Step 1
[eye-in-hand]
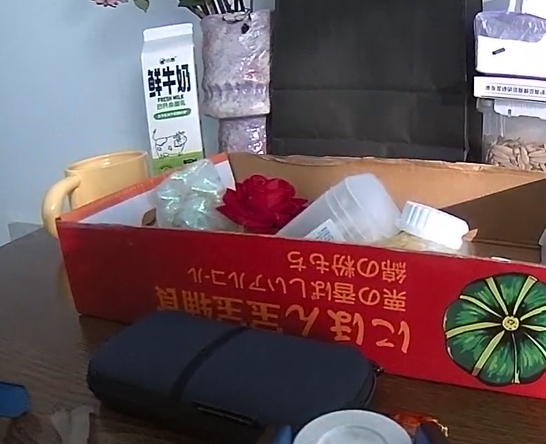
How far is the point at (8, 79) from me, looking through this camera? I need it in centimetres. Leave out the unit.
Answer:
115.9
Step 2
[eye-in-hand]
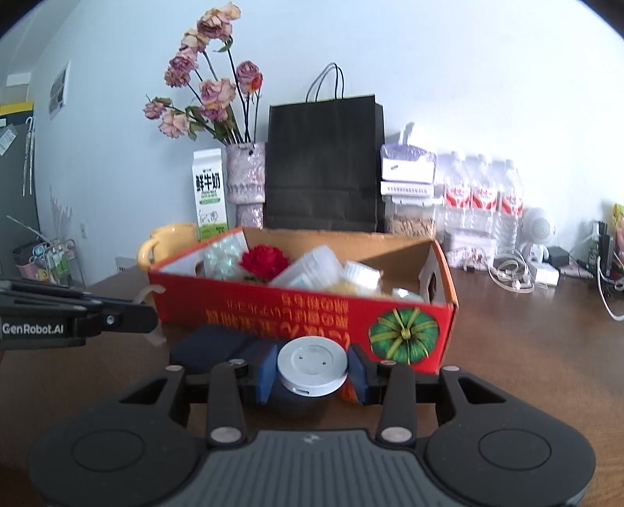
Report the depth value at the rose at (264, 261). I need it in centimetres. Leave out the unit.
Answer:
33.6
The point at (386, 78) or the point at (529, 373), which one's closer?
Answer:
point at (529, 373)
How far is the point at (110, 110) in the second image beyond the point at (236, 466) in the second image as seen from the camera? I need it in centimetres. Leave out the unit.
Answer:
84.2
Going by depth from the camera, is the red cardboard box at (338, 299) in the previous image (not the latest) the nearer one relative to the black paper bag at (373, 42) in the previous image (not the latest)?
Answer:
yep
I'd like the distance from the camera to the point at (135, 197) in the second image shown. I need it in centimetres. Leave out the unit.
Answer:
98.3
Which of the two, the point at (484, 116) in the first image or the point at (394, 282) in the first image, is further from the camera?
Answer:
point at (484, 116) in the first image
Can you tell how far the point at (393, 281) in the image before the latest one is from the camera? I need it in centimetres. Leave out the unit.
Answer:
22.7
